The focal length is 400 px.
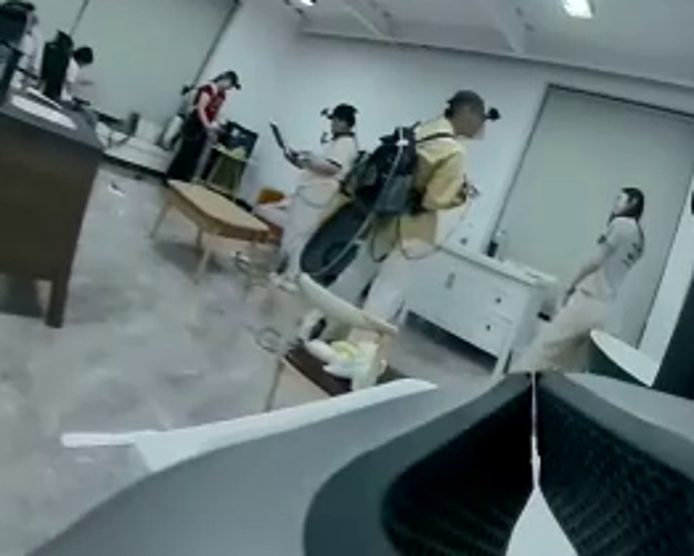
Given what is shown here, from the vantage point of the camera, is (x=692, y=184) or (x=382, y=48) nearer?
(x=692, y=184)

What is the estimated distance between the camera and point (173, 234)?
3551 millimetres

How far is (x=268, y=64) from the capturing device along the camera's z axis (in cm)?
512.0

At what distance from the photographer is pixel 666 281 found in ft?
7.774

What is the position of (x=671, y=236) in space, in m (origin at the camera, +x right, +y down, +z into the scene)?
(2.446, -0.208, 2.395)

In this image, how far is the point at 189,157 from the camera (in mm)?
4953

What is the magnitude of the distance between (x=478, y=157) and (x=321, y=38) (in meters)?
3.314

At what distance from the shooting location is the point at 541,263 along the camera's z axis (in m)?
3.175

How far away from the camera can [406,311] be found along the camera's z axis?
3471mm

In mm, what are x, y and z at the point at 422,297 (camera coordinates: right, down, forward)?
(592, 170, 3297)

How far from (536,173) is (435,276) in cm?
133.4

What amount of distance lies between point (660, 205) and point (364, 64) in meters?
3.876

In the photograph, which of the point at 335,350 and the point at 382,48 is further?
the point at 382,48

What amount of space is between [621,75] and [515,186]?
1.473m

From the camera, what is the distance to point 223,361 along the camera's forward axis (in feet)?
6.818

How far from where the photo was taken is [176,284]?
268.7 cm

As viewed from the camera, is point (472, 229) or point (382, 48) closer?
point (472, 229)

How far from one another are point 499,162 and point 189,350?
2875 mm

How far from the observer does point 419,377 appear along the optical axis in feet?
8.600

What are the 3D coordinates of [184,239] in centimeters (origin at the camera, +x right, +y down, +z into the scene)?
(-134.2, -27.3, 351.6)

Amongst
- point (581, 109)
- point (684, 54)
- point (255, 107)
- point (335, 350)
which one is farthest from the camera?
point (255, 107)

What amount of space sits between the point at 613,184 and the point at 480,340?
172.4cm

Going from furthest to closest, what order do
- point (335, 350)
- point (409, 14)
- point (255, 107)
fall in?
point (255, 107) > point (409, 14) > point (335, 350)
